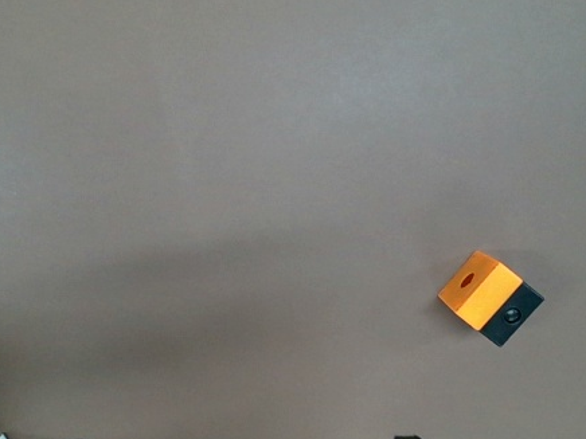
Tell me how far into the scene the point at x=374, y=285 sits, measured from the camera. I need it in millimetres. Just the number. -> 627
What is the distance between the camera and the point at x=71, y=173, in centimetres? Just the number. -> 61.2
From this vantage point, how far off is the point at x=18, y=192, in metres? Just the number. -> 0.615
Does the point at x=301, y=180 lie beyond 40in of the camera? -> nope
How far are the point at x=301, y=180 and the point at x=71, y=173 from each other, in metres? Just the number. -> 0.272
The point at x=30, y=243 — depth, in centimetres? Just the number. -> 62.3
